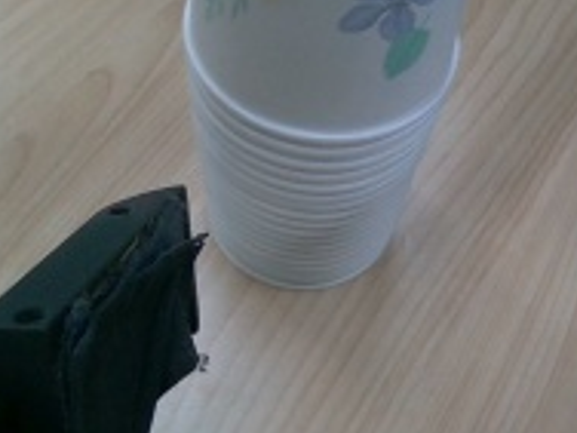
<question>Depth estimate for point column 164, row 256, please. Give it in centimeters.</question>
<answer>9.1</answer>
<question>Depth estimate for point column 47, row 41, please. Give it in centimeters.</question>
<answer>29.2</answer>
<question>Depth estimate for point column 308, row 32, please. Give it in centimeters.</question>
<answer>13.6</answer>
